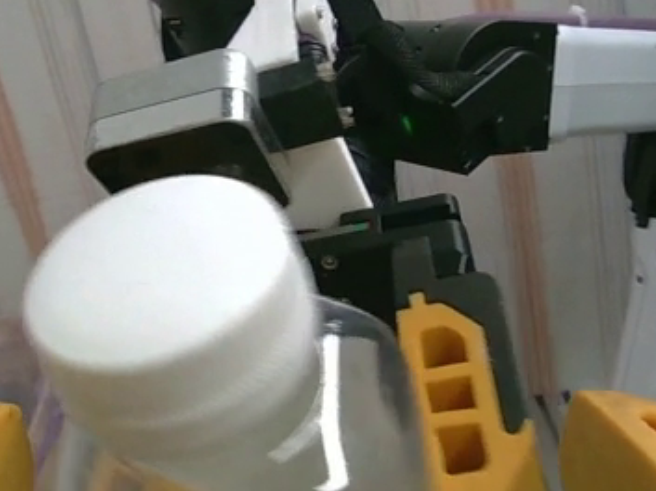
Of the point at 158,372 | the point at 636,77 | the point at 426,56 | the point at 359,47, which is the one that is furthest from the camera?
the point at 636,77

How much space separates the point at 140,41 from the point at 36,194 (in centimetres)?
21.0

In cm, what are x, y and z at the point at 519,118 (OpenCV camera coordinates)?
(7.9, -5.3, 30.2)

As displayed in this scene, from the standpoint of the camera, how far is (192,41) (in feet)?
0.800

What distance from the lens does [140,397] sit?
9.0 centimetres

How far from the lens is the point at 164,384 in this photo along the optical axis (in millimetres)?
89

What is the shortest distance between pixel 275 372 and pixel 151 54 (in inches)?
26.63

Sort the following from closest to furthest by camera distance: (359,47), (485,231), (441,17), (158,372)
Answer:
1. (158,372)
2. (359,47)
3. (441,17)
4. (485,231)

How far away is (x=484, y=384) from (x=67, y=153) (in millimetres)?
681

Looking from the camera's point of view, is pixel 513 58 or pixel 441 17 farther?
pixel 441 17

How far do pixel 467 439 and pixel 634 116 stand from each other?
27.3 centimetres

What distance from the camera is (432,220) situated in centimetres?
21.0

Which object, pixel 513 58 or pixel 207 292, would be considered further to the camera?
pixel 513 58

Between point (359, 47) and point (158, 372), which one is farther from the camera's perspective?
point (359, 47)

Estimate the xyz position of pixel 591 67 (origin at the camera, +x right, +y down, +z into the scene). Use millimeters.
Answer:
(126, -85, 347)

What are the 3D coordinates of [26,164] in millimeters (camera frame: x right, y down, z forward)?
(-327, -87, 763)

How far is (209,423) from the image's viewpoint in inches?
3.69

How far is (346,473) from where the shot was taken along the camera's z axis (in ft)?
0.358

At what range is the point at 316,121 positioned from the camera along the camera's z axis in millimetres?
176

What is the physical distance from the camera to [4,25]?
0.702m

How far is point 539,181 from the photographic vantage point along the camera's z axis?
76.6cm

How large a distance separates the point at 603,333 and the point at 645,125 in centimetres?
49.4

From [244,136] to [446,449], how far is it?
83mm
